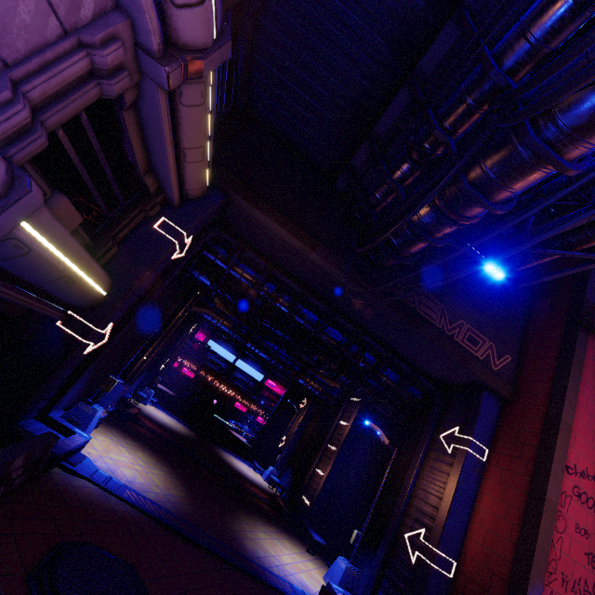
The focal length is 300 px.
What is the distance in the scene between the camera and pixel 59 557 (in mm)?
5145

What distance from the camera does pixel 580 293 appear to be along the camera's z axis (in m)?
11.8

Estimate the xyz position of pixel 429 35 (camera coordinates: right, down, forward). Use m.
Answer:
(3.09, -6.11, 6.94)

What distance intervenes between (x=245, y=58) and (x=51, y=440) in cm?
1175

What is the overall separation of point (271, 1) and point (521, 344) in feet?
50.0

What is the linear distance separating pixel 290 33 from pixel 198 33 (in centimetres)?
456

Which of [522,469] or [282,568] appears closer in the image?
[522,469]

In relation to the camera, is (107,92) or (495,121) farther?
(495,121)

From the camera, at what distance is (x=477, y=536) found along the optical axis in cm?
979

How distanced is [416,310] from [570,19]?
830cm

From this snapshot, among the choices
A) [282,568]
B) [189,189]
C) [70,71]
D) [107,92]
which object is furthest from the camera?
[282,568]

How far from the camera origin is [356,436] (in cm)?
1873

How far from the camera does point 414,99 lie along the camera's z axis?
7.88 meters

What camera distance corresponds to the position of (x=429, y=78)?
7.34 m

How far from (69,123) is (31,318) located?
4903 millimetres

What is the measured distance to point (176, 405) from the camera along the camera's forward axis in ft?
104

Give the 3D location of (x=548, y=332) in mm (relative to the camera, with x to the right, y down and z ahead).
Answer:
(10271, 1429, 12195)

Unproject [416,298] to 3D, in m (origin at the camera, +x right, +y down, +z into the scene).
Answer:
(4.63, 0.05, 11.62)

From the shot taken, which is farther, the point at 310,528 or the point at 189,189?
the point at 310,528

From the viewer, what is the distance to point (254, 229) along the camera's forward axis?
38.1 ft

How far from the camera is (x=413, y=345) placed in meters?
12.4

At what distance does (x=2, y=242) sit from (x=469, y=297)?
47.2ft

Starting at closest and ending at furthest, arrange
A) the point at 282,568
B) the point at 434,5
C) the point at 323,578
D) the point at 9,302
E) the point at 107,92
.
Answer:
the point at 107,92 < the point at 434,5 < the point at 9,302 < the point at 282,568 < the point at 323,578
